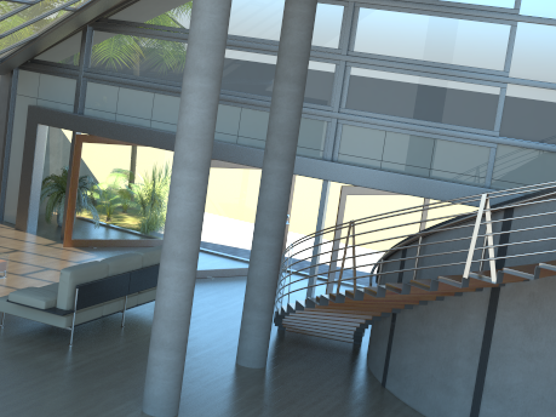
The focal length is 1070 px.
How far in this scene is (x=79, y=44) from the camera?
18.8 meters

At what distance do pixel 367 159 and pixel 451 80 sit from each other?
68.4 inches

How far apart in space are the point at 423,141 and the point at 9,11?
6.64 metres

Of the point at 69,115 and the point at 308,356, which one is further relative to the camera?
the point at 69,115

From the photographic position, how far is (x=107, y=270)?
13510 mm

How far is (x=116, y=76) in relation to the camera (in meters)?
18.3

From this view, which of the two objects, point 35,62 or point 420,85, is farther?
point 35,62

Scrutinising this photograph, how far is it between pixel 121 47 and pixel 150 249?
4.97m

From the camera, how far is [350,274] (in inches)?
655

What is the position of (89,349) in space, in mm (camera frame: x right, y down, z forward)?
(-2264, 1690, 12841)

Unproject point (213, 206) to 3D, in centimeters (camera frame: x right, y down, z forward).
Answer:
(-105, -3, 1750)

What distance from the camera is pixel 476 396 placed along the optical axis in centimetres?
1147

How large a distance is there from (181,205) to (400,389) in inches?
150

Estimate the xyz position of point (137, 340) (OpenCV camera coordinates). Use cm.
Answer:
(-177, 166, 1354)

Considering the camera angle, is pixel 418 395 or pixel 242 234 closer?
pixel 418 395

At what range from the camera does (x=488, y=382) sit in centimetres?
1137

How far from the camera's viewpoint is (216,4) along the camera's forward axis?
1032cm

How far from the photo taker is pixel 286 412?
11.6 meters

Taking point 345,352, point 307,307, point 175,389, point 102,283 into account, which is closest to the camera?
point 175,389

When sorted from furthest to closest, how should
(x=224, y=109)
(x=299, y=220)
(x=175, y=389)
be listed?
(x=299, y=220) → (x=224, y=109) → (x=175, y=389)

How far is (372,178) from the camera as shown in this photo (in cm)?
1615

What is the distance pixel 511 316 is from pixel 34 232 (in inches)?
426

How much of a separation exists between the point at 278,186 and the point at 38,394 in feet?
12.1
